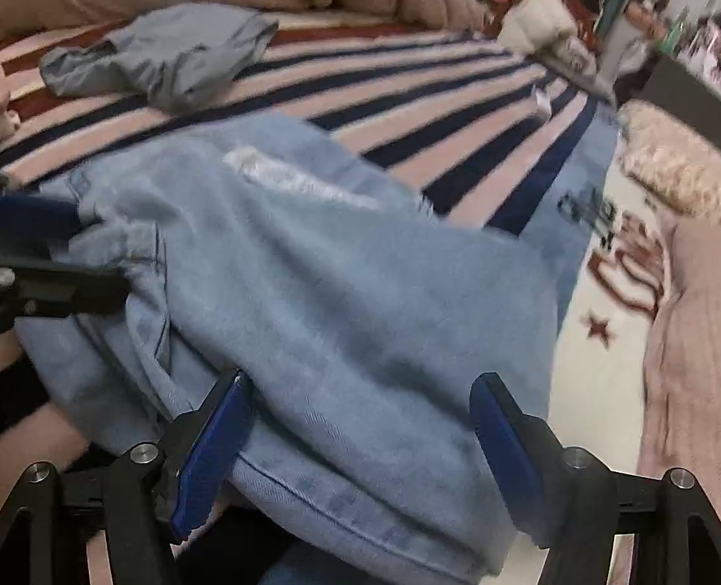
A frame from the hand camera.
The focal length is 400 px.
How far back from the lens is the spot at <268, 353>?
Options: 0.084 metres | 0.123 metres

0.123 metres

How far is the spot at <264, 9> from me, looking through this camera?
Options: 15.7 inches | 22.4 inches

22.4 inches

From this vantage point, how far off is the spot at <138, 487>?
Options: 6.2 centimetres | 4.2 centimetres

6.2 centimetres

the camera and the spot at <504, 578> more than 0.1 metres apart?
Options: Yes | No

Yes

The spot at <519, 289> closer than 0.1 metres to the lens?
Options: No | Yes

No

